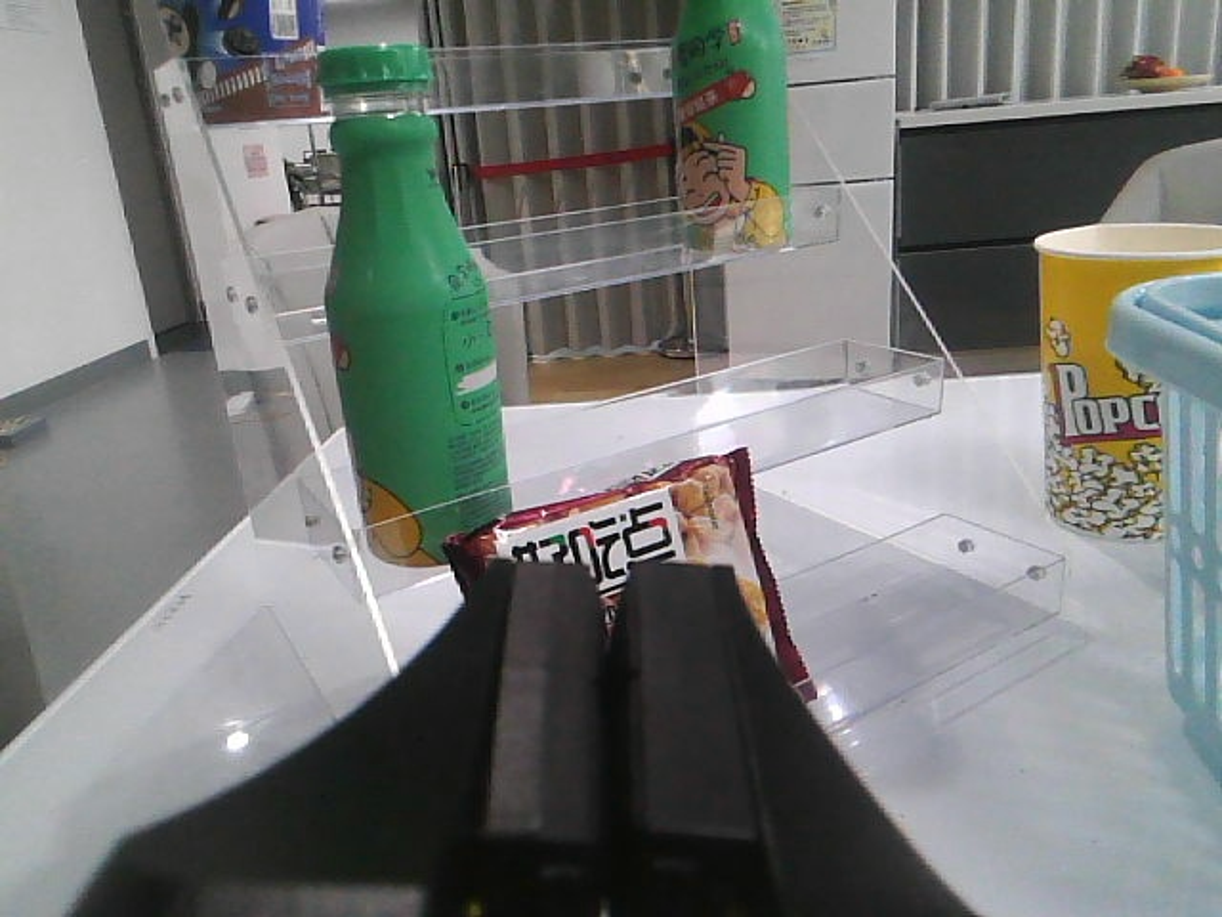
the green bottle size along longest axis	8 inches.
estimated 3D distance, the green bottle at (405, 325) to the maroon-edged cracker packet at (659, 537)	5 inches.
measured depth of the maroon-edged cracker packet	15 inches.
